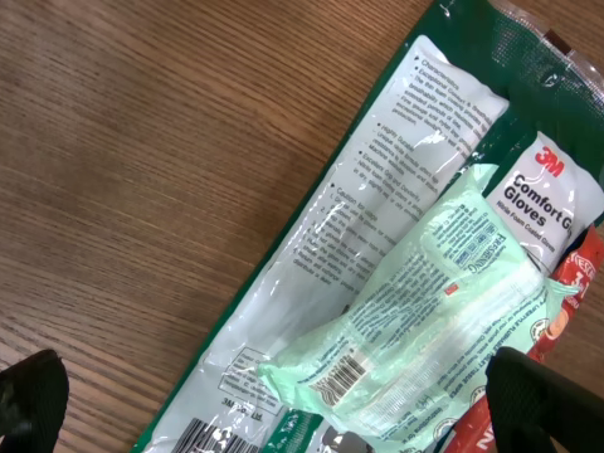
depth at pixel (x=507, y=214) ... 7.7 inches
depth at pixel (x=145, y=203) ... 7.1 inches
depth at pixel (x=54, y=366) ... 3.4 inches
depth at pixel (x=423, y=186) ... 7.3 inches
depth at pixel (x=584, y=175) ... 8.1 inches
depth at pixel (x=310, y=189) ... 7.6 inches
